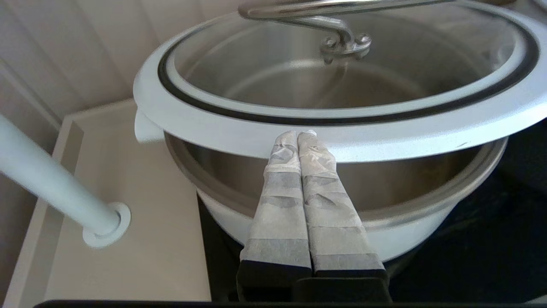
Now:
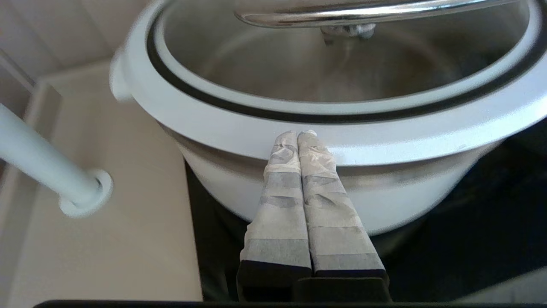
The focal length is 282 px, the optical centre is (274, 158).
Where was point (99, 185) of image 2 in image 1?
[118, 218]
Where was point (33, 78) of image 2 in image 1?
[60, 117]
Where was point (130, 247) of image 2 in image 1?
[147, 276]
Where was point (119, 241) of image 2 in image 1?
[137, 271]
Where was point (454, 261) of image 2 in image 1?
[447, 291]
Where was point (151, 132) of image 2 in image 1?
[165, 167]
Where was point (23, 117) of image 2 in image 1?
[51, 153]
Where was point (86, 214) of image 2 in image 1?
[107, 244]
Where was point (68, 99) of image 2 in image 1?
[89, 134]
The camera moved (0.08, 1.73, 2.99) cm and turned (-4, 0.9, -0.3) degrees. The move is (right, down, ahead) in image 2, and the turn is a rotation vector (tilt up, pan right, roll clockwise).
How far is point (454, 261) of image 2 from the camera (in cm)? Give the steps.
In image 1: (447, 291)
Lens distortion: small
With the camera's turn undone = (447, 291) rotated by (4, -0.9, 0.3) degrees = (435, 267)
Shift in x = 435 - 454 = -19 px
Pixels from centre = 435 - 274 = 161 px
Depth = (focal length * move right - pixels from centre * move ahead) / shift = (282 * 0.08 - 161 * 2.99) / (-19) = (22.56 - 481.39) / (-19) = -458.83 / (-19) = 24.1 cm
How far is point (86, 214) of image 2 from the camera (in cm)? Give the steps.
In image 1: (107, 244)
Lens distortion: small
With the camera's turn undone = (107, 244) rotated by (4, -0.9, 0.3) degrees = (104, 223)
Shift in x = 104 - 86 = 18 px
Pixels from centre = 104 - 274 = -170 px
Depth = (focal length * move right - pixels from centre * move ahead) / shift = (282 * 0.08 - (-170) * 2.99) / 18 = (22.56 - (-508.3)) / 18 = 530.86 / 18 = 29.5 cm
